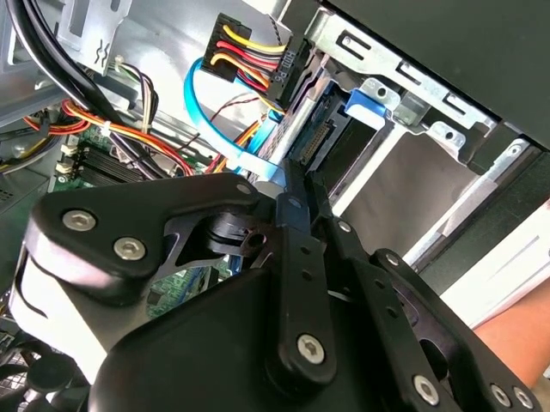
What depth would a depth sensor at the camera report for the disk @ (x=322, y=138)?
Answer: 155 mm
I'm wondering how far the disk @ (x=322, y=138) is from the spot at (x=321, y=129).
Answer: 4 mm
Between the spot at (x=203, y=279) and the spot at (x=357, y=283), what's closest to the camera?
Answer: The spot at (x=357, y=283)
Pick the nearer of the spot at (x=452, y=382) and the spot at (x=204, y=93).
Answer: The spot at (x=452, y=382)
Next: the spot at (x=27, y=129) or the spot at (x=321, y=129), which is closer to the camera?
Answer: The spot at (x=321, y=129)
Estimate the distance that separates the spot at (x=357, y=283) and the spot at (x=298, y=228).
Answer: 26 mm
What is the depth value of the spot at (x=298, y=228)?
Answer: 109 mm
